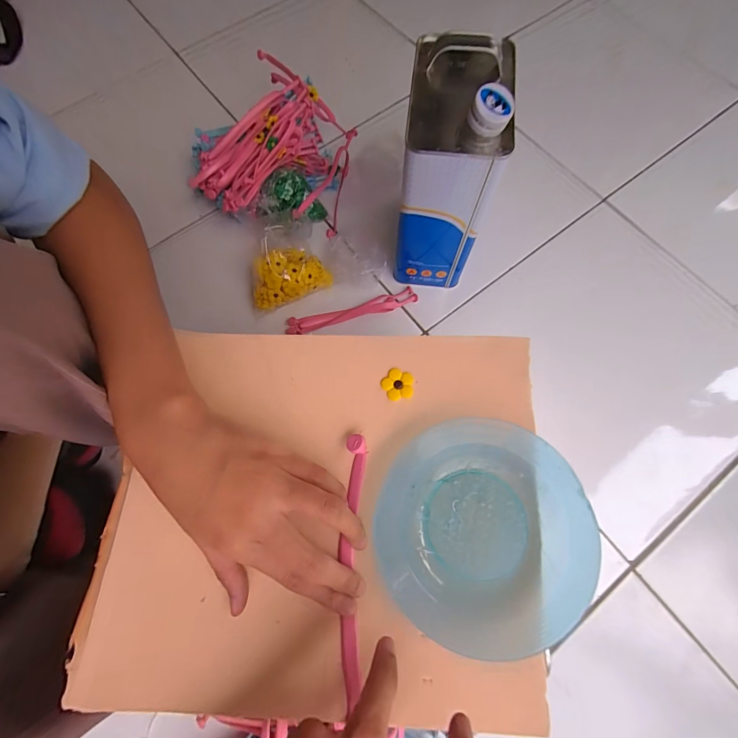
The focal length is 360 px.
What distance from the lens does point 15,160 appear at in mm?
196

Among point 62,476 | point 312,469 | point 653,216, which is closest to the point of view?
point 312,469

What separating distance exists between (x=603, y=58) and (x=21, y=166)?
1.04 meters

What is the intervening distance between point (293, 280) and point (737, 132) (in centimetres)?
92.0

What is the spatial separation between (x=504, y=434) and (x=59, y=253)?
0.30 m

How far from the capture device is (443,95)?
37.5cm

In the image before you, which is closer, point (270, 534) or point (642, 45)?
point (270, 534)

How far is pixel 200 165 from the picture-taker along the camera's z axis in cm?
55.4

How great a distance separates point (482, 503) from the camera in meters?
0.24

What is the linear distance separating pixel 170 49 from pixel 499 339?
91.9 cm

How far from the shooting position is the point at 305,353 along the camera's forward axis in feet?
0.90

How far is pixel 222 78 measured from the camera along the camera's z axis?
3.099 feet

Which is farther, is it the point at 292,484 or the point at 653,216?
the point at 653,216

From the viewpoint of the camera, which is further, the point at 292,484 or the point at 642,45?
the point at 642,45

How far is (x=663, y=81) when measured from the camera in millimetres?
771

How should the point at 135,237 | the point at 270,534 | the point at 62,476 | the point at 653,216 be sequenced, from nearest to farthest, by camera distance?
the point at 270,534
the point at 135,237
the point at 62,476
the point at 653,216

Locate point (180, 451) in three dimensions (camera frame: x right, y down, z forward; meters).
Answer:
(-0.108, 0.047, 0.203)

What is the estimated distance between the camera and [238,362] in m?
0.27

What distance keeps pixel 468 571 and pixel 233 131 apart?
654mm

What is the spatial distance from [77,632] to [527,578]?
275mm

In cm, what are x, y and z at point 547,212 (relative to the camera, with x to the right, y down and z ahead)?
(30.5, -26.6, 60.7)

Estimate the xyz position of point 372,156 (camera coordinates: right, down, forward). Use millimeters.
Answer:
(7, -369, 618)

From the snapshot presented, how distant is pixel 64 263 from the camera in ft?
0.72
